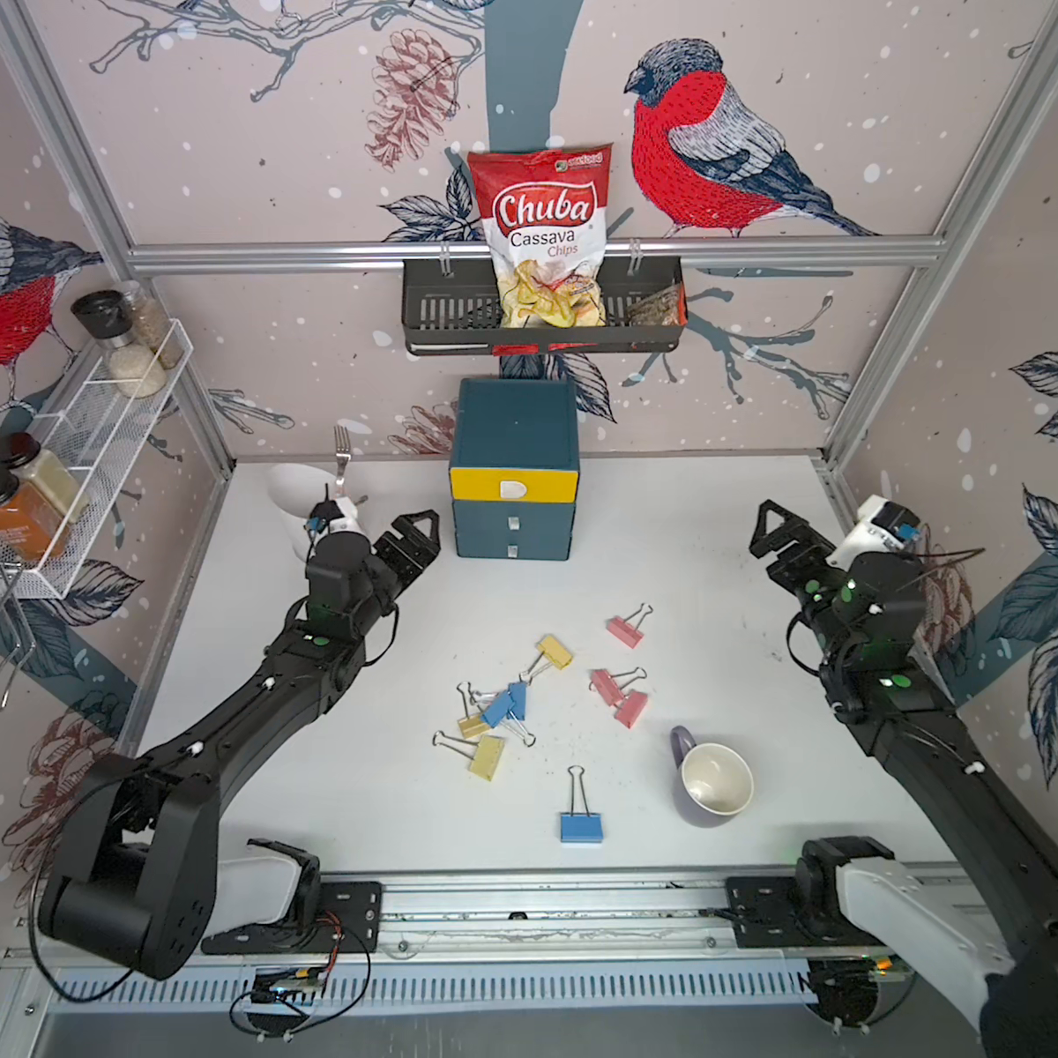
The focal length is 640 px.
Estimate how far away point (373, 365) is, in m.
1.14
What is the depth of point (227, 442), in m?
1.25
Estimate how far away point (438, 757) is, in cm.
88.6
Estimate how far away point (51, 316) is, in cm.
82.8
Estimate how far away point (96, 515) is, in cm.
73.6
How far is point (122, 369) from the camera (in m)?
0.84
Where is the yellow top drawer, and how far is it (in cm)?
(464, 484), 93.2 cm
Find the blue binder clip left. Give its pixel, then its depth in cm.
(502, 702), 90.5 cm
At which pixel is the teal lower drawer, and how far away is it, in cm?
(488, 528), 98.5 cm
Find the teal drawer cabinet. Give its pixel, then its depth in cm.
(515, 475), 94.0 cm
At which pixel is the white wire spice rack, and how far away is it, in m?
(101, 426), 0.839 m
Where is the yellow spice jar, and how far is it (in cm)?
(44, 470), 67.6 cm
